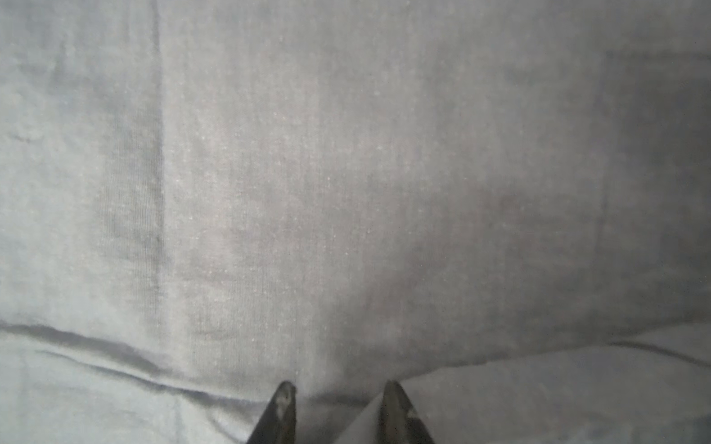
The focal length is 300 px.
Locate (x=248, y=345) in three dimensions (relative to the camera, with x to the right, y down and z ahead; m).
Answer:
(-0.042, 0.045, 0.115)

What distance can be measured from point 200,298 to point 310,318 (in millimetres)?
41

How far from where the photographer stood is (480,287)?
108mm

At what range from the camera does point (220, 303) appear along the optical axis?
4.37 inches

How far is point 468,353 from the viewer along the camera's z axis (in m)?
0.11

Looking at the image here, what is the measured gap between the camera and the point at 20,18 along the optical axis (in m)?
0.11

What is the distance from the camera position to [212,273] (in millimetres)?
110

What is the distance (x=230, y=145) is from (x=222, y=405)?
0.10 m

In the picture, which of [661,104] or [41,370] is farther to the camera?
[41,370]

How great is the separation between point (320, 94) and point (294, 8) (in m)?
0.03

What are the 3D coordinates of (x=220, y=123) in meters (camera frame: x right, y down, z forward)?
(-0.048, -0.033, 0.105)

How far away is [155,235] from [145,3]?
0.256ft

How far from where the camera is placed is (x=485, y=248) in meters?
0.11

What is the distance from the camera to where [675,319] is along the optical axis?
104mm

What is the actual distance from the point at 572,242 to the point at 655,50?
6.0cm

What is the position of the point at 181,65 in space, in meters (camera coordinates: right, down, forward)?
(-0.063, -0.052, 0.105)

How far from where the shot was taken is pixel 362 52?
0.10m

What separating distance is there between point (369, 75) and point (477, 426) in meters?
0.11

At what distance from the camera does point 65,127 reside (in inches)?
4.23
